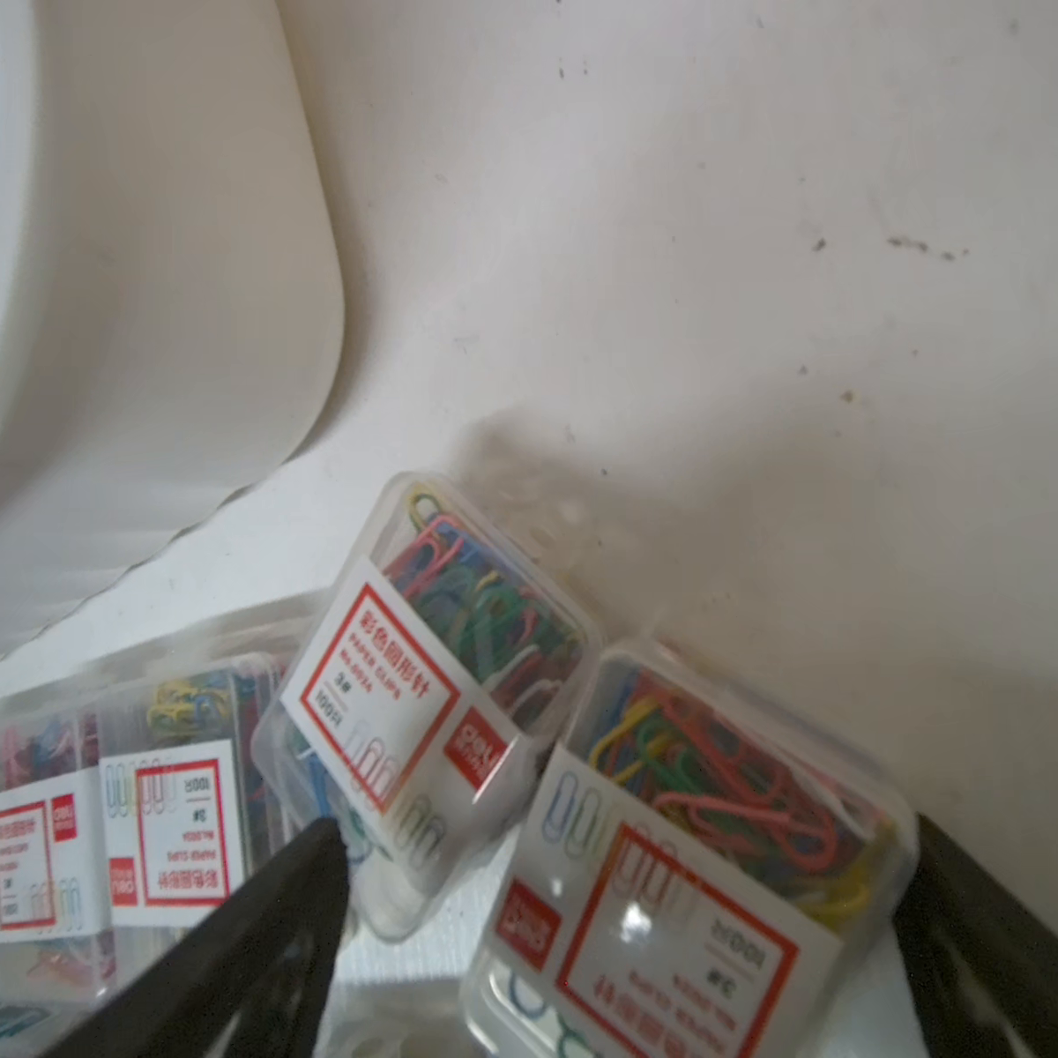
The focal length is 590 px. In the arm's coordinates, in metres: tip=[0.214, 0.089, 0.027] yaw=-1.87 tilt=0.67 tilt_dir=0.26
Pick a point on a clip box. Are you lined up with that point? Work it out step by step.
Clip box: at (694, 853)
Where the gripper would land if it went straight down: (612, 857)
Offset right in the picture ~ 0.015 m
Offset up in the picture ~ 0.006 m
Picture right, in the arm's axes = (cos(yaw), sin(yaw)) = (cos(-1.87), sin(-1.87)) = (-0.295, -0.956)
Picture up, in the arm's axes = (-sin(yaw), cos(yaw)) = (0.956, -0.295)
Move = offset right * picture right + offset up * picture up = 0.015 * (-0.295, -0.956) + 0.006 * (0.956, -0.295) = (0.001, -0.016) m
Goal = tip + move = (0.214, 0.089) + (0.001, -0.016) = (0.215, 0.073) m
Length of the move = sqrt(0.001**2 + (-0.016)**2) = 0.016 m
Lined up (within 0.02 m)? 0.016 < 0.02, so yes
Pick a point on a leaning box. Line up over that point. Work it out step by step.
Leaning box: at (440, 696)
Where the gripper would land if it went straight down: (612, 857)
Offset right in the picture ~ -0.030 m
Offset up in the picture ~ 0.022 m
Picture right, in the arm's axes = (cos(yaw), sin(yaw)) = (cos(-1.87), sin(-1.87)) = (-0.295, -0.956)
Picture up, in the arm's axes = (-sin(yaw), cos(yaw)) = (0.956, -0.295)
Move = offset right * picture right + offset up * picture up = -0.030 * (-0.295, -0.956) + 0.022 * (0.956, -0.295) = (0.030, 0.022) m
Goal = tip + move = (0.214, 0.089) + (0.030, 0.022) = (0.244, 0.111) m
Length of the move = sqrt(0.030**2 + 0.022**2) = 0.037 m
Lined up already (within 0.02 m)? 0.037 >= 0.02, so no
